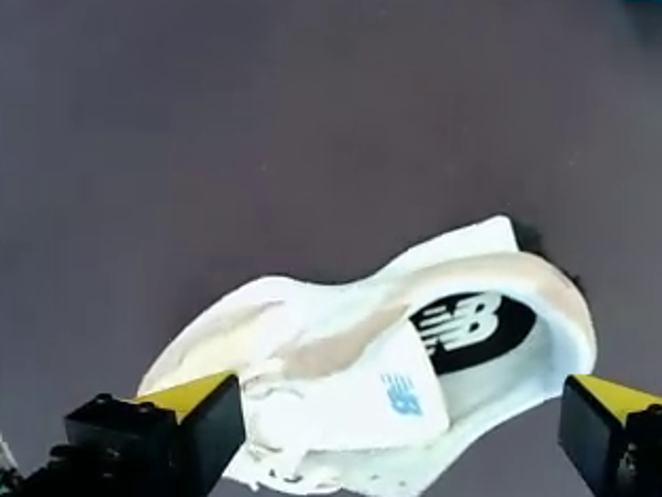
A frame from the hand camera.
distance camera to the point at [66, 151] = 0.29m
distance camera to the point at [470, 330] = 0.24m
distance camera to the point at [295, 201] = 0.28m
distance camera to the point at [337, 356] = 0.19m
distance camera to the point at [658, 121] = 0.25m
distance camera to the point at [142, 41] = 0.27m
